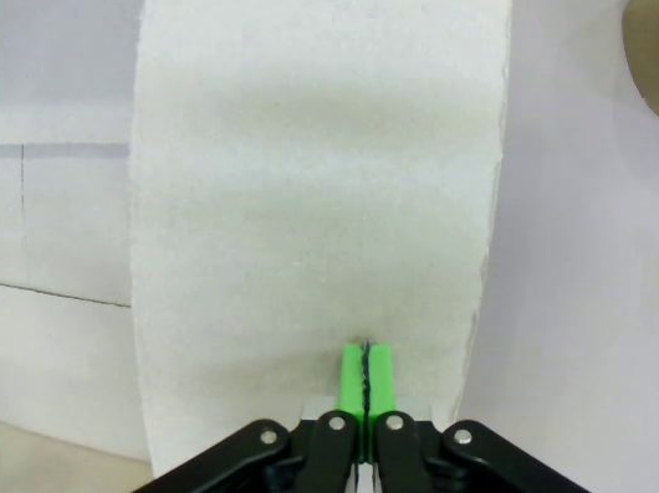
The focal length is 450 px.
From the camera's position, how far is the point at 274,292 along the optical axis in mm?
145

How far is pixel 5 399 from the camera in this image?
10.58 inches

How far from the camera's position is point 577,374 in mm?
275

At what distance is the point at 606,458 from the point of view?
29.7 cm

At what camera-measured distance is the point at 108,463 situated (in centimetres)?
26.9

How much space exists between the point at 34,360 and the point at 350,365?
25.9cm

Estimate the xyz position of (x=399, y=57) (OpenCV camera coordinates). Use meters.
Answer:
(0.021, -0.058, 0.126)

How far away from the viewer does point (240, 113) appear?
0.435 feet

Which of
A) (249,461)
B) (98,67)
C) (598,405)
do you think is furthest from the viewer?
(598,405)

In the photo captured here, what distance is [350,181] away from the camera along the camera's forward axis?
0.136m

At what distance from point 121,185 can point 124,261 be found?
4.5 cm

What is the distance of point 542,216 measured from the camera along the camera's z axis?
0.817 feet

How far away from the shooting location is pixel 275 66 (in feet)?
0.423

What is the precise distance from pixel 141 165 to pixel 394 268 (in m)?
0.091

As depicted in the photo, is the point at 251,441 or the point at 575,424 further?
the point at 575,424

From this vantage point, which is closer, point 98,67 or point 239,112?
point 239,112

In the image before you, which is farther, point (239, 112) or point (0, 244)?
point (0, 244)

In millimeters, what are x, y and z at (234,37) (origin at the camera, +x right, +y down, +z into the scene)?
(-30, -66, 127)

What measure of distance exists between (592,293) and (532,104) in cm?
13.2

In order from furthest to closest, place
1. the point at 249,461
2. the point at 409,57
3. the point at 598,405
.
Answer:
the point at 598,405 > the point at 409,57 > the point at 249,461

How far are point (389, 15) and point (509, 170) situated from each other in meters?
0.150

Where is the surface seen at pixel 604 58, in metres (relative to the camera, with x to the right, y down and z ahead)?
(0.175, -0.121, 0.227)
